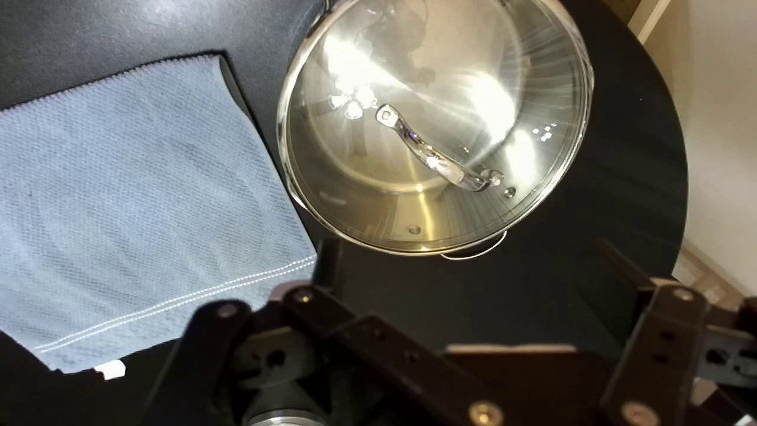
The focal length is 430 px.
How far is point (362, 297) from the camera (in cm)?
60.2
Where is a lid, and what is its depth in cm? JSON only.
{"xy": [437, 92], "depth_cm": 44.4}
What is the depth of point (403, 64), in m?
0.424
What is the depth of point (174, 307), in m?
0.567
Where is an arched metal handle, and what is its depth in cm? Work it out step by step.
Position in the image: (461, 176)
Edges: (375, 116), (488, 185)
Size in the image = √((488 − 375)² + (185 − 116)²) = 132 px
Actual size ≈ 9.7 cm
Distance from the camera = focal length × actual size ÷ size in the image = 430 × 9.7 ÷ 132 = 31.6 cm
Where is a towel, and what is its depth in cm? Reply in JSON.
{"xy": [151, 225], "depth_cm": 49.0}
